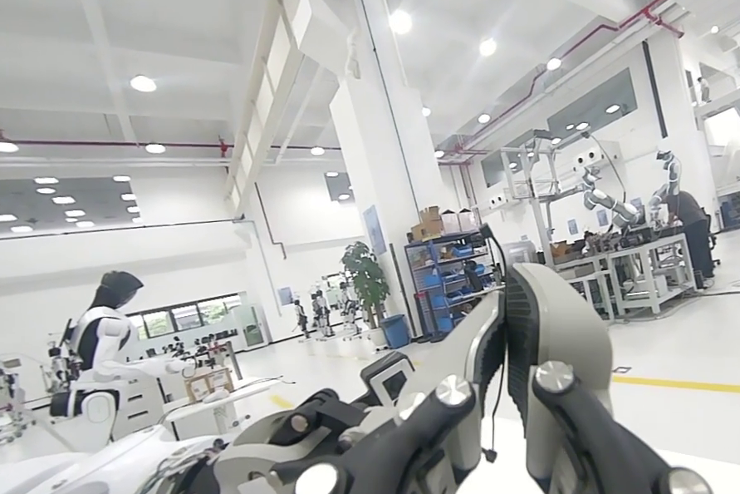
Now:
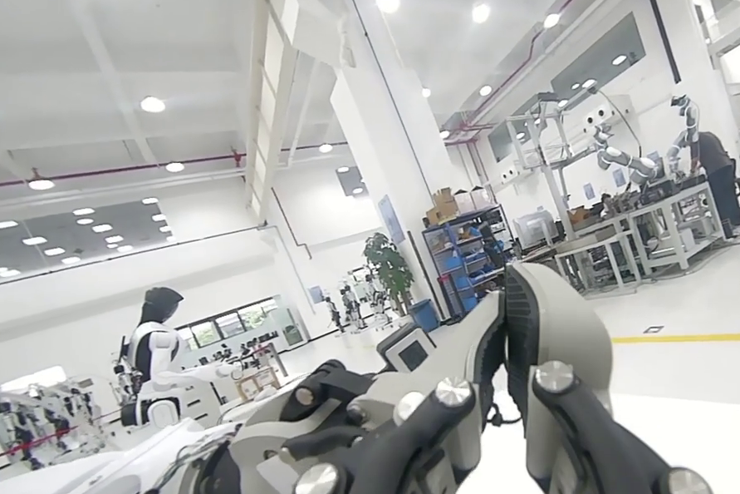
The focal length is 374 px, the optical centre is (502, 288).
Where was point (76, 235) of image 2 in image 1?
[33, 204]
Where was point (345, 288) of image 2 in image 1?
[316, 293]
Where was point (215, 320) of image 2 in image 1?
[171, 310]
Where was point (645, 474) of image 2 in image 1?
on the gripper
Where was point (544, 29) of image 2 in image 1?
[546, 71]
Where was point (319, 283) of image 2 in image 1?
[290, 284]
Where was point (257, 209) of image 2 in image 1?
[236, 201]
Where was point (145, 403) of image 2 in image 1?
[81, 393]
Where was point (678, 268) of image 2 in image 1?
[651, 312]
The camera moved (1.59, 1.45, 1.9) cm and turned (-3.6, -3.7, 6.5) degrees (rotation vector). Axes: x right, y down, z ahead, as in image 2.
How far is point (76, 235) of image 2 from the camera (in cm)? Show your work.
In image 1: (33, 204)
Lens distortion: small
With the camera's turn undone = (33, 204) rotated by (3.6, 3.7, -6.5) degrees = (79, 236)
Disparity in x = 79 - 76 = 3 px, too small to triangulate
Depth by eye ~ 590.6 cm
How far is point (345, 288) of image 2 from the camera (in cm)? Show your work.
In image 1: (316, 293)
Lens distortion: small
With the camera's turn undone = (316, 293) rotated by (3.6, 3.7, -6.5) degrees = (346, 289)
Disparity in x = 346 - 345 = 1 px, too small to triangulate
Depth by eye ~ 715.0 cm
